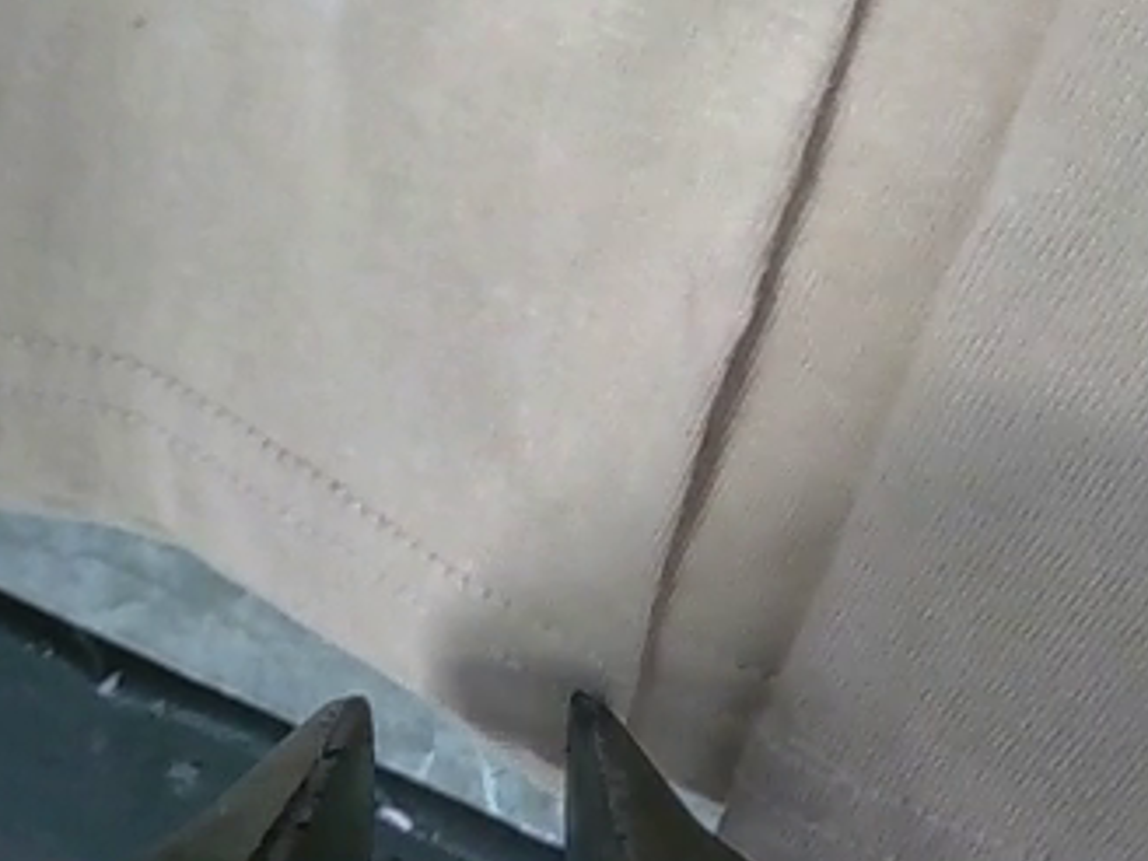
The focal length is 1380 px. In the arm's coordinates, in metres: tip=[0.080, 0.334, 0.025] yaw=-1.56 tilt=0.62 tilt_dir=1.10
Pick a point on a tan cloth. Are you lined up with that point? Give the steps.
Tan cloth: pixel (887, 260)
Going straight down, the gripper lands at: (534, 672)
Offset right in the picture ~ 0.033 m
Offset up in the picture ~ 0.057 m
Picture right, in the arm's axes = (cos(yaw), sin(yaw)) = (cos(-1.56), sin(-1.56)) = (0.011, -1.000)
Picture up, in the arm's axes = (-sin(yaw), cos(yaw)) = (1.000, 0.011)
Move = offset right * picture right + offset up * picture up = 0.033 * (0.011, -1.000) + 0.057 * (1.000, 0.011) = (0.057, -0.032) m
New position = tip + move = (0.080, 0.334) + (0.057, -0.032) = (0.137, 0.302) m
Length of the move = sqrt(0.057**2 + (-0.032)**2) = 0.065 m
Lined up (within 0.02 m)? 0.065 >= 0.02, so no
